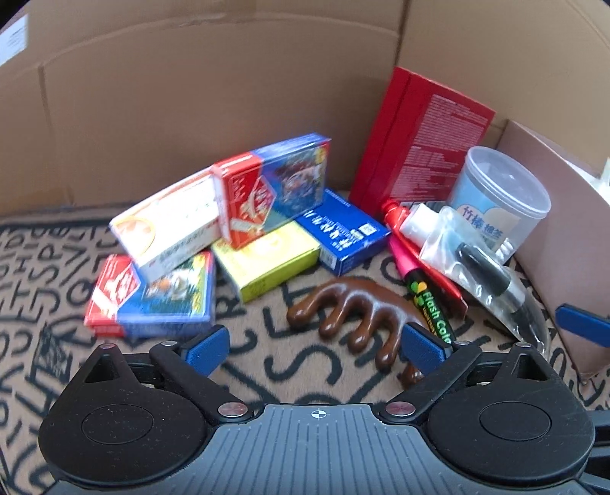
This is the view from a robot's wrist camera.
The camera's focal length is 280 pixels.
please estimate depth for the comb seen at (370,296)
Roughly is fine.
approx. 7 inches
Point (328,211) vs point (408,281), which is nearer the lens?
point (408,281)
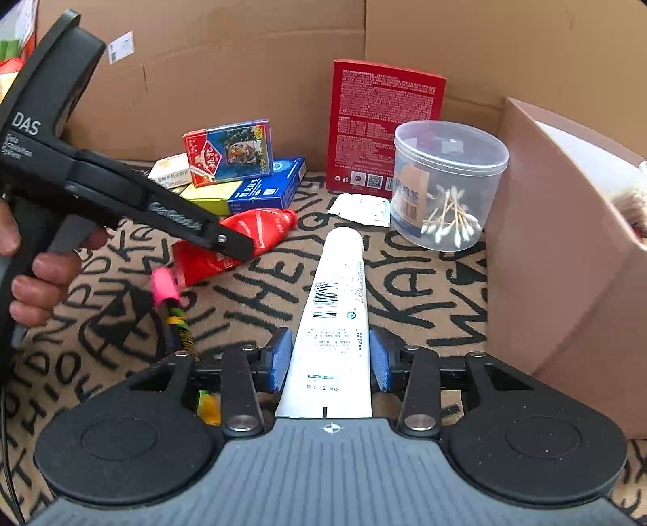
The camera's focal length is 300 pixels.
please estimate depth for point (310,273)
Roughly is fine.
approx. 9 inches
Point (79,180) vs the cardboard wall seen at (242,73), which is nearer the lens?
point (79,180)
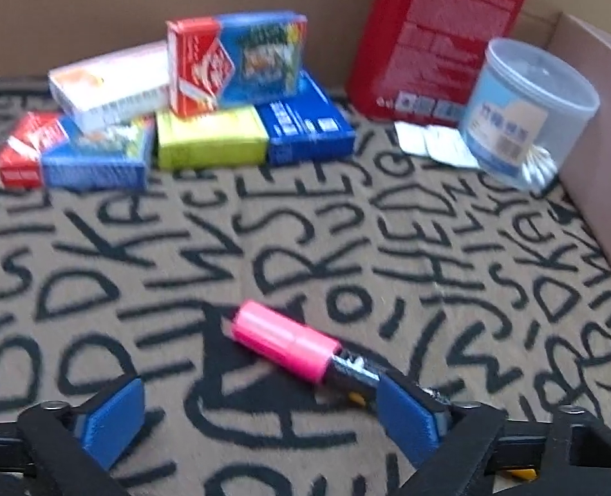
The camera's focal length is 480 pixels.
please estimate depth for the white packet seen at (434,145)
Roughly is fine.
approx. 13 inches
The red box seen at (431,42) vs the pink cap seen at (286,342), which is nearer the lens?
the pink cap
